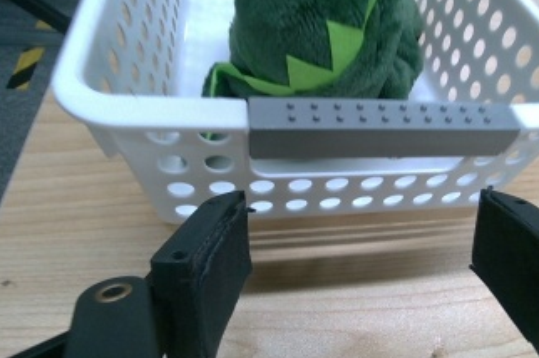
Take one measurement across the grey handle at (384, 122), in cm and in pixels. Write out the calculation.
Physical size ≈ 1.6 cm
Edges: (384, 101), (384, 156)
Apparent size = 156 - 101 = 55 px
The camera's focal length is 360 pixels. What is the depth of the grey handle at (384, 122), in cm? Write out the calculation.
Distance = focal length * physical size / apparent size = 360 * 1.6 / 55 = 10.5 cm
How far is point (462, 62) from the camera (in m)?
0.199
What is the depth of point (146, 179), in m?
0.119
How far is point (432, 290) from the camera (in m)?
0.156
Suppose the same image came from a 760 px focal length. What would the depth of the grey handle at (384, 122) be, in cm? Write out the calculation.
Distance = focal length * physical size / apparent size = 760 * 1.6 / 55 = 22.1 cm
